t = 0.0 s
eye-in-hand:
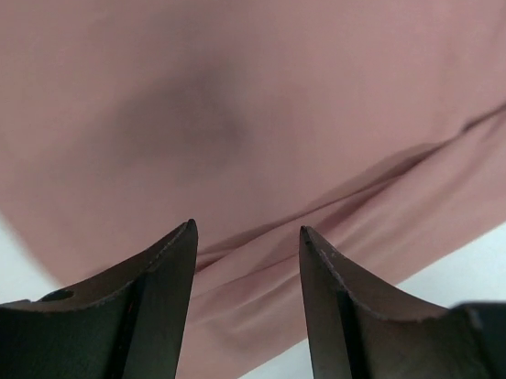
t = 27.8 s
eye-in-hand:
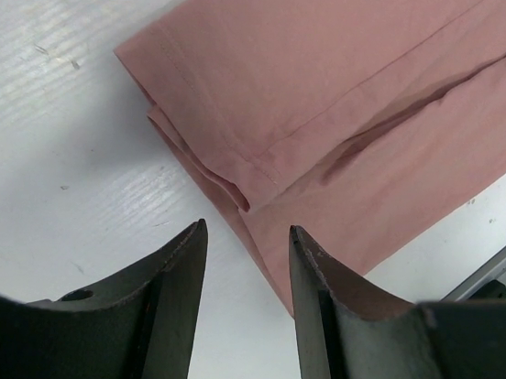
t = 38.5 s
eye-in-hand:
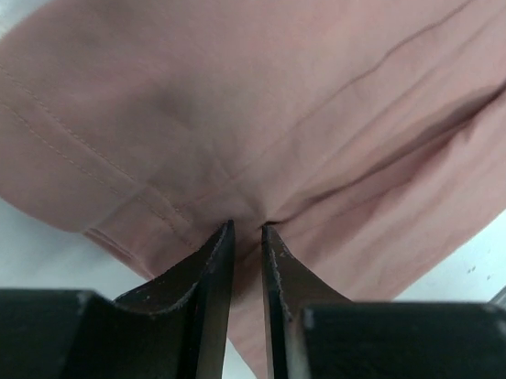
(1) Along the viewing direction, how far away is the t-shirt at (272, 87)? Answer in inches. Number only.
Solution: 5.1
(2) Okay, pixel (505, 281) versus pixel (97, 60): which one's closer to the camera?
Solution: pixel (97, 60)
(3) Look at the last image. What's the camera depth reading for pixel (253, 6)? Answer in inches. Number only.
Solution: 4.4
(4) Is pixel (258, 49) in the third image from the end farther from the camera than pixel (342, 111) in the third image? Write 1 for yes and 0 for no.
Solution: 1
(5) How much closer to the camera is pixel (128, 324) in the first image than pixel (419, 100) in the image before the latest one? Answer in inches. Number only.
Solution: 6.9
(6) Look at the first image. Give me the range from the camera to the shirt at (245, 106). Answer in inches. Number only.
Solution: 8.1
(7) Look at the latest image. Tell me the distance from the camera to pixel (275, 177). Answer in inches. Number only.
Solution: 5.8
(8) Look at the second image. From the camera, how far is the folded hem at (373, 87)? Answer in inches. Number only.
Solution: 9.0
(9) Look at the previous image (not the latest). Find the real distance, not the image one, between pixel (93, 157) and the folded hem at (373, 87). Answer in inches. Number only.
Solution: 6.9
